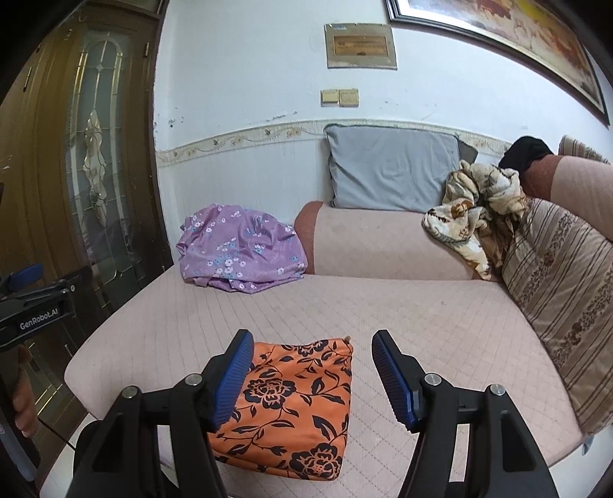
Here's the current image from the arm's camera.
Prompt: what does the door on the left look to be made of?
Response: brown frame with decorative glass panels

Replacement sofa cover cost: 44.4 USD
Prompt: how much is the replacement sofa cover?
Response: 44.4 USD

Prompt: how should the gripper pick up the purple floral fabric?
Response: pinch a raised fold, lift slowly

Prompt: In this photo, does the grey cushion at (391, 169) lie less than 31 cm from the point the shot was taken from?
Response: No.

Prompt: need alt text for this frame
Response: Two robot grippers face a pale sofa with a folded floral cloth on it.

